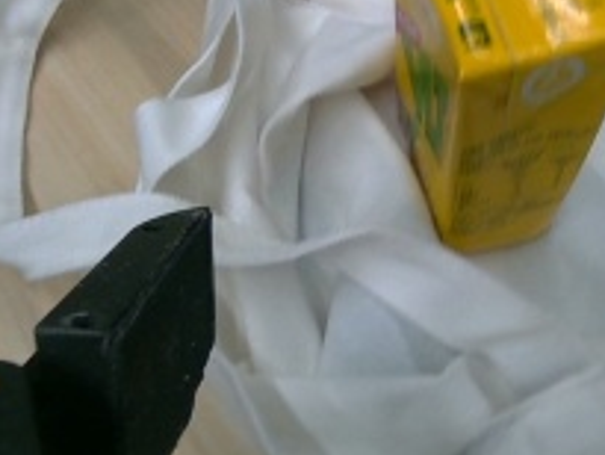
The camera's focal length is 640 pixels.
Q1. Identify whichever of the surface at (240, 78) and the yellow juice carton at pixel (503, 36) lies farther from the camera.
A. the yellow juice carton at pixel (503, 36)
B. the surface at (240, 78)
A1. B

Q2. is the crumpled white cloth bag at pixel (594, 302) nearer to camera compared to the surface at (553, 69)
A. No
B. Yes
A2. A

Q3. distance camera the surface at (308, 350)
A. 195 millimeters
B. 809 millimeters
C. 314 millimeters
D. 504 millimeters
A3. A

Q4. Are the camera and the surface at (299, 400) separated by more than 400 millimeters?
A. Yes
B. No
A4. B

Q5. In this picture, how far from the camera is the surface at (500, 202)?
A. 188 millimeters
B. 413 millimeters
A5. A

